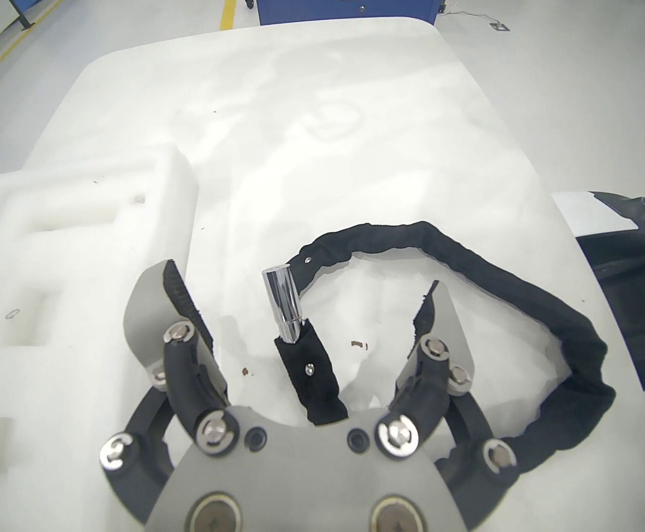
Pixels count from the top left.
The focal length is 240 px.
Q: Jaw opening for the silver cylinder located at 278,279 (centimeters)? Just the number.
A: 1.8
